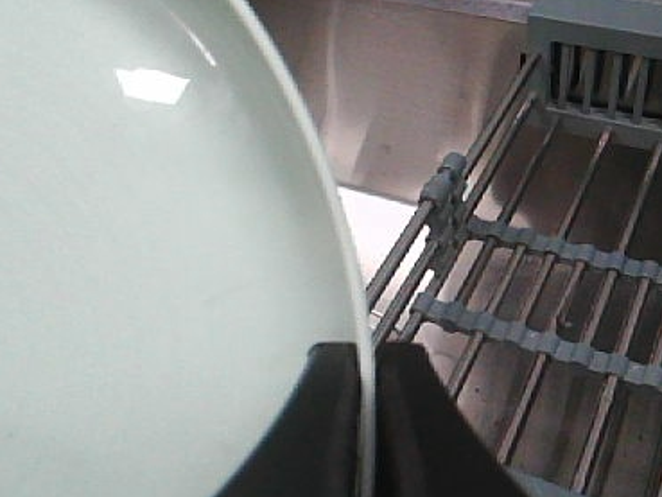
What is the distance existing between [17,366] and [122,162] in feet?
0.137

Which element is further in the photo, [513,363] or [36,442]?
[513,363]

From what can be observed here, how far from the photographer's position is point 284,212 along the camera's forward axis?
0.507 feet

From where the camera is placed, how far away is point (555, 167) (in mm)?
548

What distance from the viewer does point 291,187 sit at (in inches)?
6.05

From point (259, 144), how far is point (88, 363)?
0.162 ft

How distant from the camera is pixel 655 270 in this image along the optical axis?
47.1cm

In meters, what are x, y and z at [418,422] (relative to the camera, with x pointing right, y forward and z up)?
(0.009, 0.094, -0.018)

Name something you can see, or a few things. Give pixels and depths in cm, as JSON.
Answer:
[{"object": "plate", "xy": [31, 248], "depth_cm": 16.6}, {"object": "drying rack", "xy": [643, 270], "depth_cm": 47.4}]

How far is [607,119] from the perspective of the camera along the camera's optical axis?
1.812 feet

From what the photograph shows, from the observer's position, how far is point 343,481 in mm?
86

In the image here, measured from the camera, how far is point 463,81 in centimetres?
61.9

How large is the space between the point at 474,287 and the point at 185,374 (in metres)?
0.351

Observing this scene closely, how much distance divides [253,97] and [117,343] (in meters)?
0.050

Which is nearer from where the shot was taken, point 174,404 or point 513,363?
point 174,404

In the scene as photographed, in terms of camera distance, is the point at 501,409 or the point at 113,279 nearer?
the point at 113,279

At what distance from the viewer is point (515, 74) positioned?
1.953 ft

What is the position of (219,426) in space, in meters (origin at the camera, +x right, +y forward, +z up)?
(-0.019, 0.155, -0.030)
